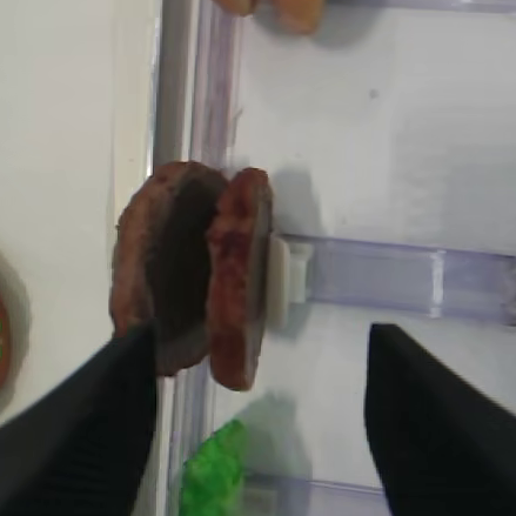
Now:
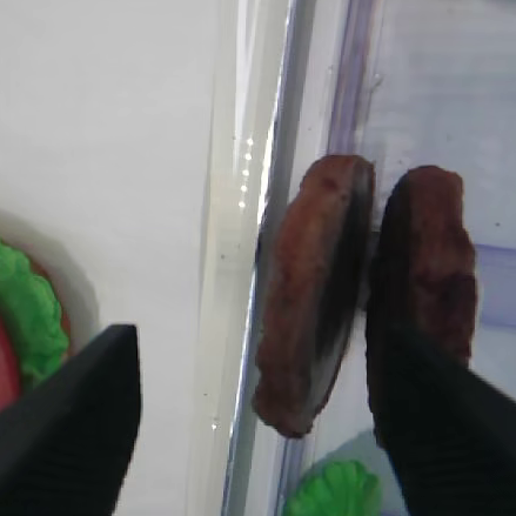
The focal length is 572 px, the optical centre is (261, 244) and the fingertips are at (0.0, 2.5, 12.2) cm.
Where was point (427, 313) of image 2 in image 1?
[215, 261]
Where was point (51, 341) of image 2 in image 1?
out of view
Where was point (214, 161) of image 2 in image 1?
[116, 179]
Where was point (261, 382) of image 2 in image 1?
[114, 327]
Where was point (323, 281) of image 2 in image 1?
[149, 246]
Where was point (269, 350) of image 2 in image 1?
[114, 299]
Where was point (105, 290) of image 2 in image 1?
[34, 287]
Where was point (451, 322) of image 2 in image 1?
[228, 265]
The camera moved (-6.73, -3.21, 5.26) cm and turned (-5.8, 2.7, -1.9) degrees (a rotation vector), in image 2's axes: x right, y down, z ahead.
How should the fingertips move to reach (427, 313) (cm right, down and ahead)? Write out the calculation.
In image 1: (215, 261)
Lens distortion: small
With the camera's turn undone = (215, 261) rotated by (5.8, -2.7, 1.9) degrees = (188, 201)
Disparity in x = 188 − 427 = -239 px
Pixels from centre = 188 − 261 = -73 px
Depth = (focal length × move right − pixels from centre × move ahead) / disparity = (572 × (-6.73) − (-73) × 5.26) / (-239) = (-3849.56 − (-383.98)) / (-239) = -3465.58 / (-239) = 14.5 cm
Right of the camera = (x − centre x) × depth / focal length = (427 − 261) × 14.5 / 572 = 4.2 cm
Down from the camera = (y − centre y) × depth / focal length = (313 − 244) × 14.5 / 572 = 1.7 cm
Offset = (right, down, depth) − fingertips = (4.2, 1.7, 14.5) − (0.0, 2.5, 12.2) = (4.2, -0.8, 2.3) cm
Would the fingertips close on that exact spot? no
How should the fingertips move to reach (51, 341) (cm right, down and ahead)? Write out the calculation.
In image 1: out of view, so can't triangulate
Depth ≈ 22.7 cm
Right of the camera = (x − centre x) × depth / focal length = (51 − 261) × 22.7 / 572 = -8.3 cm
Down from the camera = (y − centre y) × depth / focal length = (341 − 244) × 22.7 / 572 = 3.8 cm
Offset = (right, down, depth) − fingertips = (-8.3, 3.8, 22.7) − (0.0, 2.5, 12.2) = (-8.3, 1.3, 10.5) cm
Would the fingertips close on that exact spot? no
